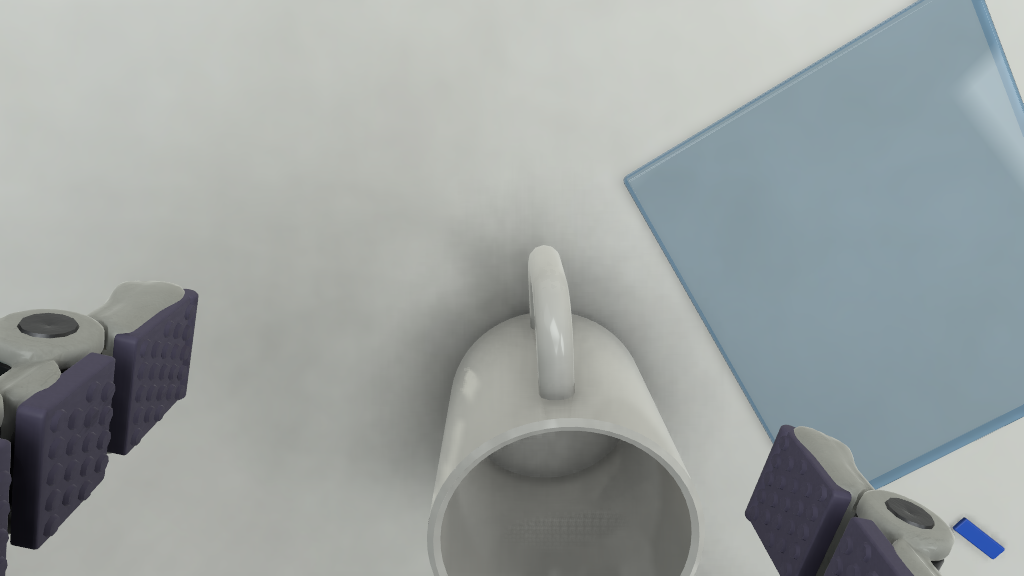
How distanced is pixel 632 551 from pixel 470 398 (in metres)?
0.079

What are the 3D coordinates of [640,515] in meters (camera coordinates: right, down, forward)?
(0.047, 0.083, 0.269)

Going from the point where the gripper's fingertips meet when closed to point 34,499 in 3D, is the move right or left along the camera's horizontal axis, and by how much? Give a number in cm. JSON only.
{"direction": "left", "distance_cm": 5.8}

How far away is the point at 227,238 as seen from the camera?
0.947 ft

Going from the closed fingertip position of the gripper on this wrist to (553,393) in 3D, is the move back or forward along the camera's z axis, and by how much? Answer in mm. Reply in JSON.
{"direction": "forward", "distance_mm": 73}

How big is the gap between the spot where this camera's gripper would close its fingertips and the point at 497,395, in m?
0.089

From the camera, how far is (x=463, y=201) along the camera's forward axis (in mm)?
286

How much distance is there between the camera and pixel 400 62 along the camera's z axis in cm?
26.9

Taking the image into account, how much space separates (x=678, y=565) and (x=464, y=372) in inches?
4.01

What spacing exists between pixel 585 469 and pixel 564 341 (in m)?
0.121

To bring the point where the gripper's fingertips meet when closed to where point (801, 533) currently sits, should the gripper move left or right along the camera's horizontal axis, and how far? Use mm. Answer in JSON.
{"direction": "right", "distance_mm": 57}

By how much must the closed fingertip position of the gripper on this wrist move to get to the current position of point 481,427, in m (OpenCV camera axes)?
(-0.004, 0.018, 0.075)

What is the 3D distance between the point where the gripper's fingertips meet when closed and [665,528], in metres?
0.129

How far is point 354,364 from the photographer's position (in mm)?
307

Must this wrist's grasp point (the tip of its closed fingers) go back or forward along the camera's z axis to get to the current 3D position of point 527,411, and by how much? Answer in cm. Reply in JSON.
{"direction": "forward", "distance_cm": 7.0}

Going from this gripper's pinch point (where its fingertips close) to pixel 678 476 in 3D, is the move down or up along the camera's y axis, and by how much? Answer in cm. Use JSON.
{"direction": "down", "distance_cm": 3.1}

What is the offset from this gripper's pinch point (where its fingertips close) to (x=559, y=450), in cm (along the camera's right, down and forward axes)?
(2.5, 4.5, 16.8)

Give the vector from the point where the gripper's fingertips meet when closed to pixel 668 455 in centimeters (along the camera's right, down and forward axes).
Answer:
(5.0, 2.5, 6.7)

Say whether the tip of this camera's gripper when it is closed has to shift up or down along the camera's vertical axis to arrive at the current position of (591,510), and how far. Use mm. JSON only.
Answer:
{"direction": "down", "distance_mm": 64}

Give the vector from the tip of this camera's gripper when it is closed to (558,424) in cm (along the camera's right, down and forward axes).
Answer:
(1.8, 1.5, 6.2)
